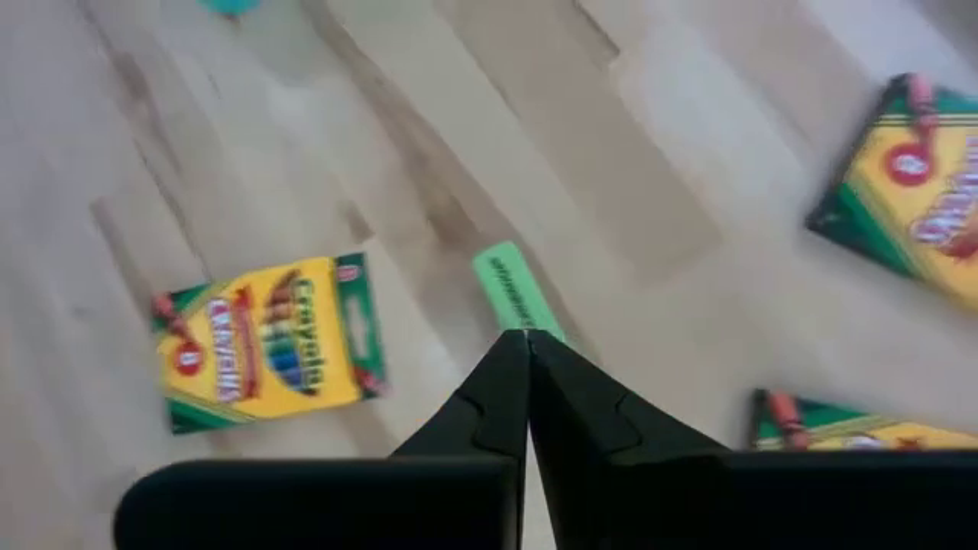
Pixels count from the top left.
To move the yellow-and-green crayon box @ (269, 352) toward the frame edge it is already nearest, should the wrist yaw left or right? Answer: Right.
Suppose another picture is butted against this photo's right edge. Is the yellow-and-green crayon box @ (269, 352) nearer that shared border than the opposite edge? Answer: No.
